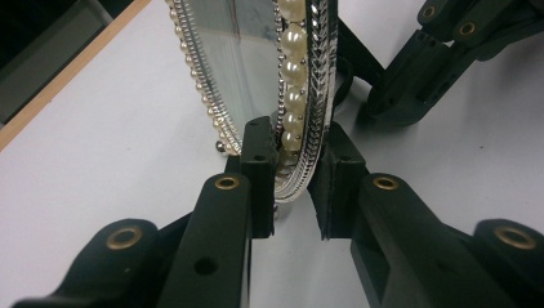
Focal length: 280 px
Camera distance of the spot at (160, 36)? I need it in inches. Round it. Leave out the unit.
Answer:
12
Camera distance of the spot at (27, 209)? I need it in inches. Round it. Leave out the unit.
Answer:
9
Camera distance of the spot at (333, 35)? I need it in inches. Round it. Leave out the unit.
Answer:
3
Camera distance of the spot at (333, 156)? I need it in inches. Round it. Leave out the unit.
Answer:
3
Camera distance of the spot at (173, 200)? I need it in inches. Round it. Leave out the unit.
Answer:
7
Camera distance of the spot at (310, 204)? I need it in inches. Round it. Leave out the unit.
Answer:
6
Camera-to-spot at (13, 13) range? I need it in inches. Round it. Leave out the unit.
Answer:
53
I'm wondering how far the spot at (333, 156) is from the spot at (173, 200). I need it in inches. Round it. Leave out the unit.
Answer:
5
